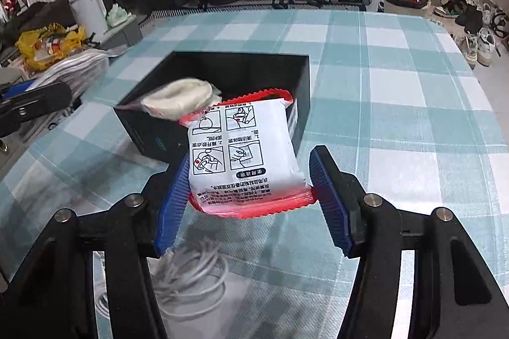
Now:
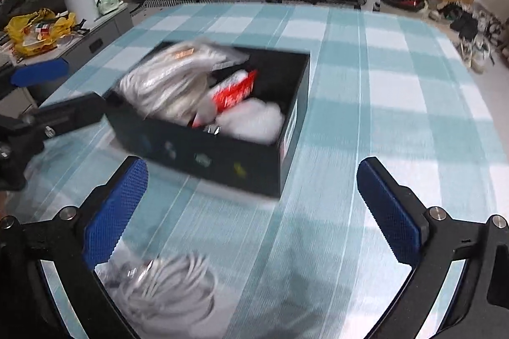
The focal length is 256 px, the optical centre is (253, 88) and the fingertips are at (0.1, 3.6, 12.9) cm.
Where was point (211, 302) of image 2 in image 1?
[222, 287]
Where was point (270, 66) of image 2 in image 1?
[273, 70]
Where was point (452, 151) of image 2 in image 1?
[451, 142]
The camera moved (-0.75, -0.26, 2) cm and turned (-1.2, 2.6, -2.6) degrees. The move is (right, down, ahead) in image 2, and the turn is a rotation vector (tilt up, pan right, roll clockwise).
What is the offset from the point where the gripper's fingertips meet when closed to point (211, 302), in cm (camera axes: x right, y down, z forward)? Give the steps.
In image 1: (222, 287)
Lens distortion: too large to triangulate
Depth ≈ 13.3 cm
Right of the camera ≈ -3.0 cm
Down from the camera ≈ 15.4 cm
From the fingertips = (right, down, depth) − fingertips = (-3.0, 15.4, 13.3) − (0.1, 3.6, 12.9) = (-3.1, 11.8, 0.4) cm
Would closing now pinch that exact spot? no
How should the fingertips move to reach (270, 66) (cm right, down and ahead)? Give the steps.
In image 1: (273, 70)
Lens distortion: small
With the camera's turn undone = (273, 70) rotated by (1.2, -2.6, 2.6) degrees = (262, 65)
Disparity in x = 262 − 270 = -8 px, too small to triangulate
Depth ≈ 26.3 cm
Right of the camera = (x − centre x) × depth ÷ focal length = (270 − 253) × 26.3 ÷ 256 = 1.7 cm
Down from the camera = (y − centre y) × depth ÷ focal length = (66 − 88) × 26.3 ÷ 256 = -2.3 cm
From the fingertips = (right, down, depth) − fingertips = (1.7, -2.3, 26.3) − (0.1, 3.6, 12.9) = (1.6, -5.9, 13.4) cm
Would closing now pinch that exact spot? no
